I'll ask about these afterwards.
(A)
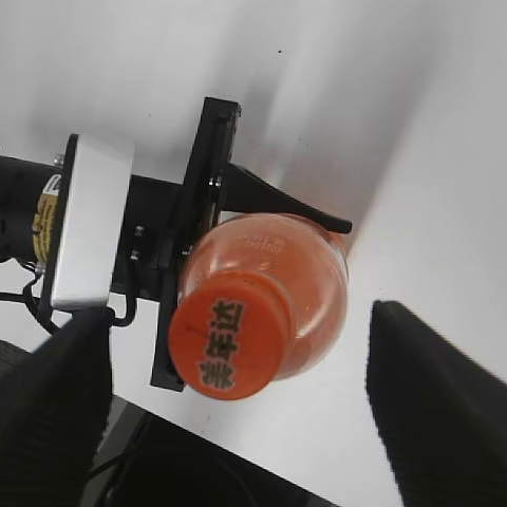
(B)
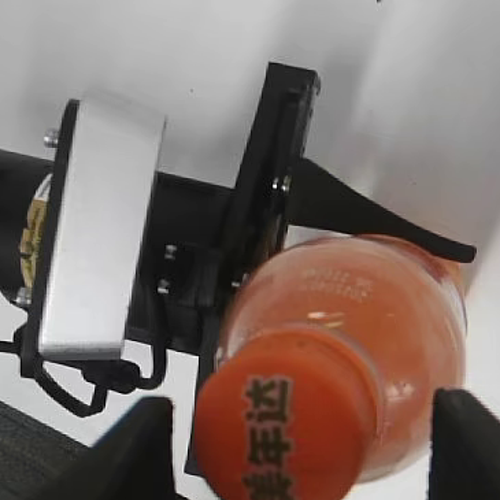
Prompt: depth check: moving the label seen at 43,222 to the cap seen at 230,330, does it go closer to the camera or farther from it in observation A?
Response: closer

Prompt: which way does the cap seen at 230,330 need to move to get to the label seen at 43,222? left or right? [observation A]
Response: left

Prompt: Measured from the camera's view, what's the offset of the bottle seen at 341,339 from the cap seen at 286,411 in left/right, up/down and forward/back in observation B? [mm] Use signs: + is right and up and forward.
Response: [9, 11, 10]

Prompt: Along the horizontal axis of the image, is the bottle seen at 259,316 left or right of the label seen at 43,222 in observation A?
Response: right

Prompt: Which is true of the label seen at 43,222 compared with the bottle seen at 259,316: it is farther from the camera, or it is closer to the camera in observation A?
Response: farther

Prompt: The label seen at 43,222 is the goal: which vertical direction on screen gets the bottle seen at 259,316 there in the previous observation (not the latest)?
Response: up

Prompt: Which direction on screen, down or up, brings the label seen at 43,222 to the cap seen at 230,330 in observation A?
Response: down

